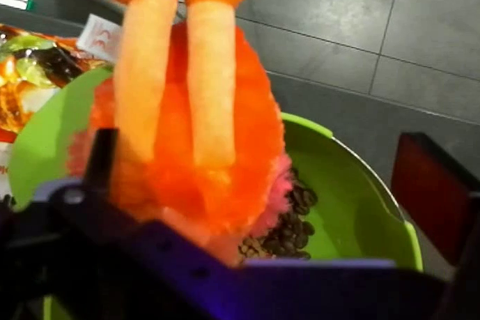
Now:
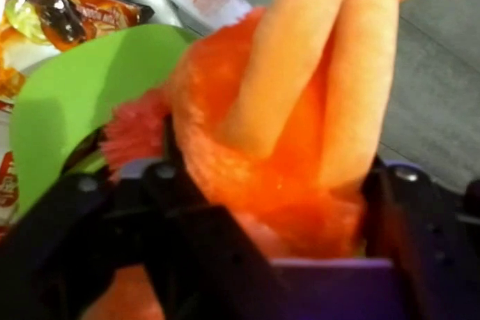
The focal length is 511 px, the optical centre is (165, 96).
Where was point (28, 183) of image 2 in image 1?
hidden
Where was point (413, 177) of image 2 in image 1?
on the gripper
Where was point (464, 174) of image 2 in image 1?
out of view
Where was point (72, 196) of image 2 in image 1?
on the gripper
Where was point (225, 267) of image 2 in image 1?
on the gripper
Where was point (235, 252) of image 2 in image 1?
on the gripper
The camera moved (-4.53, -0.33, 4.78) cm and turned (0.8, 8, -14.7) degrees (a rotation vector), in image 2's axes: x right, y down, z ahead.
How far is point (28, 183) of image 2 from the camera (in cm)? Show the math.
Same point in image 1: hidden, so can't triangulate
Estimated depth ~ 17.0 cm
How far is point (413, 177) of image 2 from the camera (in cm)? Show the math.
Same point in image 1: it moves with the camera, so can't triangulate
Estimated depth ~ 12.6 cm
